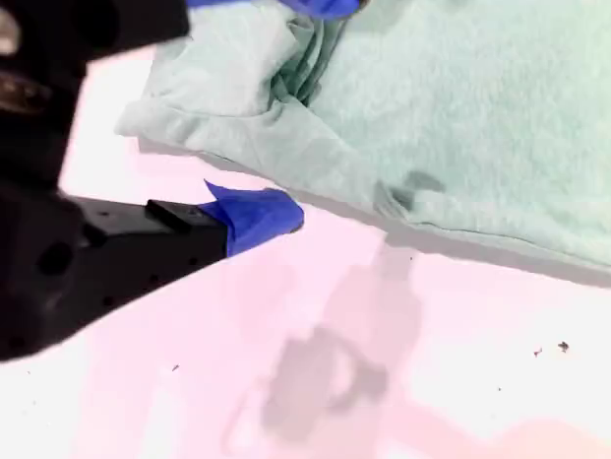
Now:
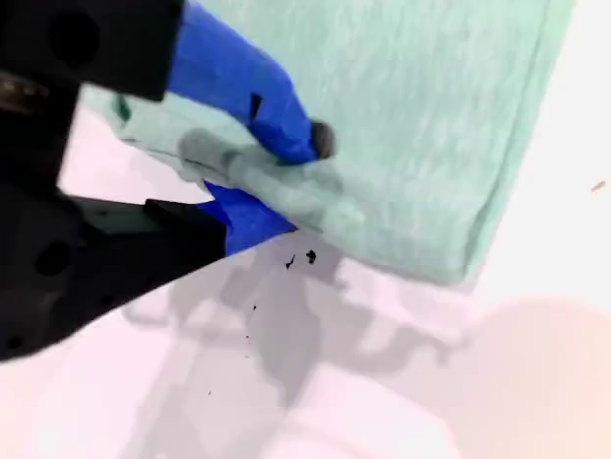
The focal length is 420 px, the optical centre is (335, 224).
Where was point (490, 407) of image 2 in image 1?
out of view
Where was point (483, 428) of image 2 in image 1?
out of view
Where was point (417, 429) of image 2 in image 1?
out of view
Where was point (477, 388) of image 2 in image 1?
out of view
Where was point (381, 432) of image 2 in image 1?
out of view
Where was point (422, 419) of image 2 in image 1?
out of view
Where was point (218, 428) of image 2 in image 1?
out of view
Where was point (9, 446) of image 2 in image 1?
out of view
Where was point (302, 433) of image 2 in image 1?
out of view
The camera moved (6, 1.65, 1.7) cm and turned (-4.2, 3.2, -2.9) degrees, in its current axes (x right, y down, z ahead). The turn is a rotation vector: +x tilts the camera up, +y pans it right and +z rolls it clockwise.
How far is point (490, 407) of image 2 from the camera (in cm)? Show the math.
Same point in image 1: out of view, so can't triangulate
Depth by eye ≈ 11.4 cm
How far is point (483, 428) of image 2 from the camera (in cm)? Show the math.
Same point in image 1: out of view, so can't triangulate
Depth by eye ≈ 11.3 cm
